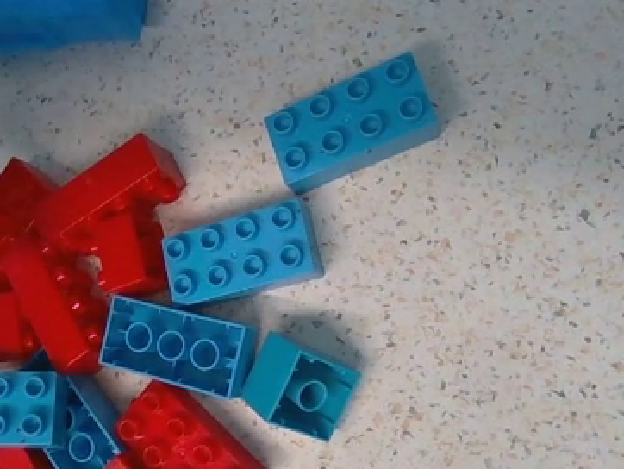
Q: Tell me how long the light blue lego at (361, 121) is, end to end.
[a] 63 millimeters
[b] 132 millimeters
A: a
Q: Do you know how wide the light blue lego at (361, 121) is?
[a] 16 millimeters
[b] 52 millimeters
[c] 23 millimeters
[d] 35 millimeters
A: d
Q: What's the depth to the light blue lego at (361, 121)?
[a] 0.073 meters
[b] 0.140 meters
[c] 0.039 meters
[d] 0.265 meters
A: d
